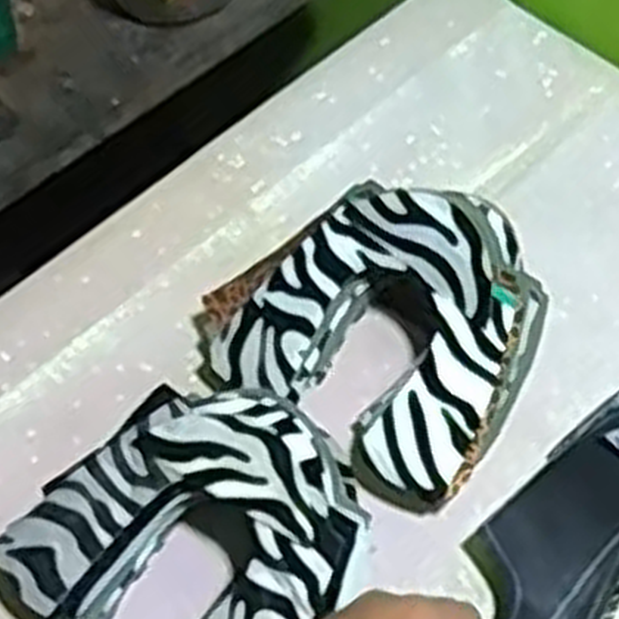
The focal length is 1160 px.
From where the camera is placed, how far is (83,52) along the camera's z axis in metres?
0.847

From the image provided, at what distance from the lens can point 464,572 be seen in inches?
24.25

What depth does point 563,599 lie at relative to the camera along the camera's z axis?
0.578m

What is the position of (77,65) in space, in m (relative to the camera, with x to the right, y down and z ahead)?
(-0.164, -0.173, 0.841)

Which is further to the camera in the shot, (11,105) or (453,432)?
(11,105)

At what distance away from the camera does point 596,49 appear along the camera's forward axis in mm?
858

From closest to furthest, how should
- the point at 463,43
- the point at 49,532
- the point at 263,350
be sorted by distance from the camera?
the point at 49,532, the point at 263,350, the point at 463,43

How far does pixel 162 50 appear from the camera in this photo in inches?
33.70

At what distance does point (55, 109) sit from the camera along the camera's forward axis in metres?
0.807

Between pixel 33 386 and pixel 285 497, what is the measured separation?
19.1cm

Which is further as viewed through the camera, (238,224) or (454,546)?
(238,224)

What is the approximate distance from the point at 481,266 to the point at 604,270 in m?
0.135

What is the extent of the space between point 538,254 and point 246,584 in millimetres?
297

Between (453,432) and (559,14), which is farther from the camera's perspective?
(559,14)

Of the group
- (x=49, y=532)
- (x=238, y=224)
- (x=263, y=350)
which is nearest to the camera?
(x=49, y=532)

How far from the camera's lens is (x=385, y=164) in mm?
776

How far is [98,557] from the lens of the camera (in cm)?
56.6

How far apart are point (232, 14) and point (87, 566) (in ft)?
1.513

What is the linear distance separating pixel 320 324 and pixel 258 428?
9.4 cm

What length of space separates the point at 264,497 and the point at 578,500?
159 millimetres

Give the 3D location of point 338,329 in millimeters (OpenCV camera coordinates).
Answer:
(17, 12, 675)

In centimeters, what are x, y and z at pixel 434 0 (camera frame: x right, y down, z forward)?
(9.1, -22.5, 84.5)

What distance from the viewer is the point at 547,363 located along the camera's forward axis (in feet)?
2.226
